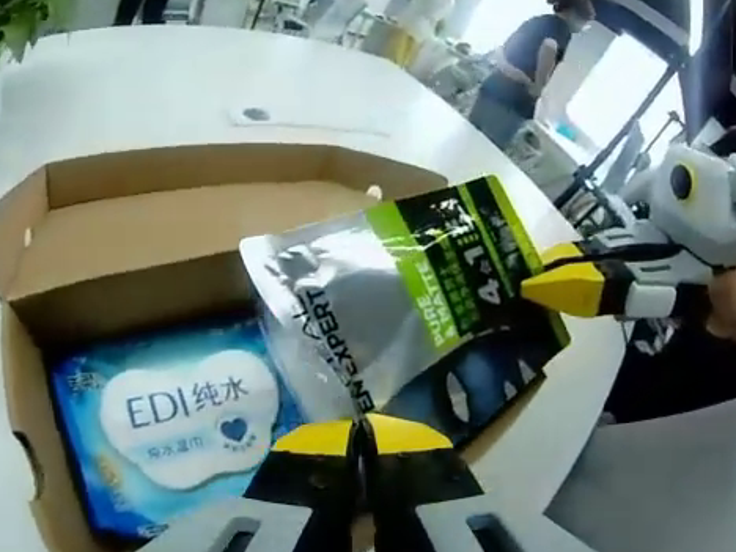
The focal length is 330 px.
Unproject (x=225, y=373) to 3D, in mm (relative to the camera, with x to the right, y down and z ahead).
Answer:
(-85, 58, 179)

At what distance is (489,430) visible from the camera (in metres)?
0.174

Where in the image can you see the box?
(38,367)

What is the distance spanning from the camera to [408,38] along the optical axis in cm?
289.7

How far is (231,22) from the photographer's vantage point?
2.018 m

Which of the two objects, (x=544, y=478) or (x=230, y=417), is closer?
(x=230, y=417)

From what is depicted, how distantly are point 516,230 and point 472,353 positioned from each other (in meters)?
0.077

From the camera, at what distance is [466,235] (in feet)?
0.553

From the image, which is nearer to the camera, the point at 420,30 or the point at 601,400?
the point at 601,400

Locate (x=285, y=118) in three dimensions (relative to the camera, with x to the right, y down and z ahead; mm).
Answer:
(-124, -237, 451)

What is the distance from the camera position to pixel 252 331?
206 millimetres

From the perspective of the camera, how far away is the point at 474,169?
25.20 inches

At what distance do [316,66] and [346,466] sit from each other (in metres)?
0.826

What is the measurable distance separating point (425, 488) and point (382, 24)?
4195 millimetres

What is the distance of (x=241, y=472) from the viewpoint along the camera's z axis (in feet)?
0.490

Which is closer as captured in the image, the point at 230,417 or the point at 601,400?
the point at 230,417

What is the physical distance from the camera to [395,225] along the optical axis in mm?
156

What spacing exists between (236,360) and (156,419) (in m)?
0.064
